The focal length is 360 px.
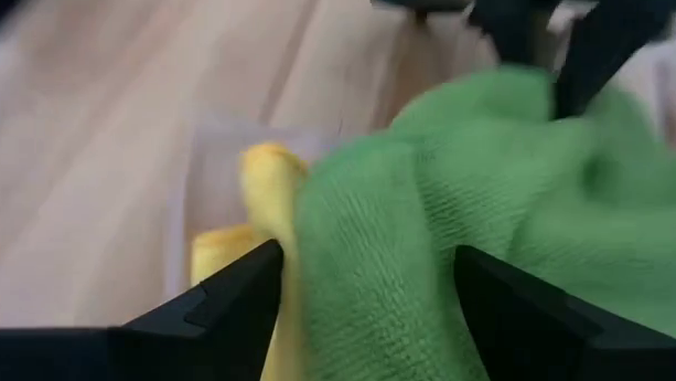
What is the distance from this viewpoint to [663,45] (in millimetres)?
228

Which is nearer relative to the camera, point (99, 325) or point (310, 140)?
point (99, 325)

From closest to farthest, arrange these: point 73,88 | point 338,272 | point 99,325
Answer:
1. point 338,272
2. point 99,325
3. point 73,88

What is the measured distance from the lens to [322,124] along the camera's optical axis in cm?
17.2

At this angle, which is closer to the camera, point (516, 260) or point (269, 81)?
point (516, 260)

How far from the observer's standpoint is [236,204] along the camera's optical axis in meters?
0.152

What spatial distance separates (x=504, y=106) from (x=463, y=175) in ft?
0.132

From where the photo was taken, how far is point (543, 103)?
0.452ft

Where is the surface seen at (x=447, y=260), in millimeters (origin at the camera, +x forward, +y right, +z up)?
(106, 32, -21)

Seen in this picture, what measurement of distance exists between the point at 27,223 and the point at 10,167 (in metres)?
0.026

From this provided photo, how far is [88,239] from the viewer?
139 millimetres

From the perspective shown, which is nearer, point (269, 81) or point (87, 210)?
point (87, 210)

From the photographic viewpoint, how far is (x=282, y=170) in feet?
0.378

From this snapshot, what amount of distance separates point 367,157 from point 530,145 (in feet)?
0.181

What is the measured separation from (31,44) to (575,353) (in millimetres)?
232

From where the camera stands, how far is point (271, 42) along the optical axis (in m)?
0.185

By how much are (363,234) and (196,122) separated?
0.345ft

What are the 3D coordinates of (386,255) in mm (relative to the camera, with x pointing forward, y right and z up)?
(97, 13, -18)

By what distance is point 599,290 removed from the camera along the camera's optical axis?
108mm

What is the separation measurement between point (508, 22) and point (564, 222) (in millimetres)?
90

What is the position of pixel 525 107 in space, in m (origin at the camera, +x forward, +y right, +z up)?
(0.134, 0.070, 0.031)

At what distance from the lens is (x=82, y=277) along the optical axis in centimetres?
13.3

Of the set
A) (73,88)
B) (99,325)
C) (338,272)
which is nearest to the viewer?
(338,272)
